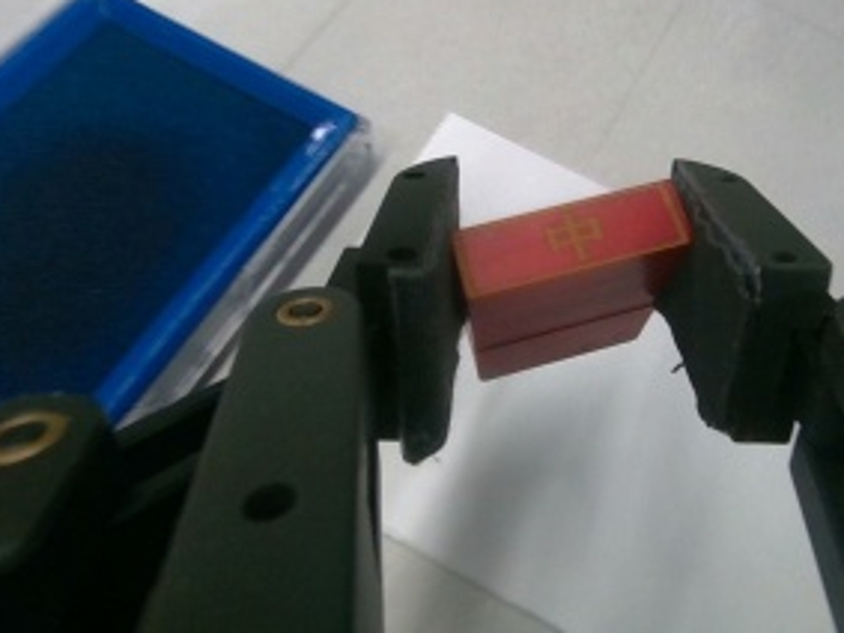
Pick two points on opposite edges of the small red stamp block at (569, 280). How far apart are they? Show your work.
Actual size ~ 3.4 cm
Edges: (470, 305), (684, 253)
Size in the image = sqrt((684 - 470)**2 + (305 - 253)**2) = 220 px
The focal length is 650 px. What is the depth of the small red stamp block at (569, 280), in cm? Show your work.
Distance from the camera = focal length * actual size / size in the image = 650 * 3.4 / 220 = 10.0 cm
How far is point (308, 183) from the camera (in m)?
0.160
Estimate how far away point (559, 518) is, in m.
0.147
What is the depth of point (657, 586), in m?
0.143
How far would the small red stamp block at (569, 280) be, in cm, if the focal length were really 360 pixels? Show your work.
Distance from the camera = focal length * actual size / size in the image = 360 * 3.4 / 220 = 5.6 cm
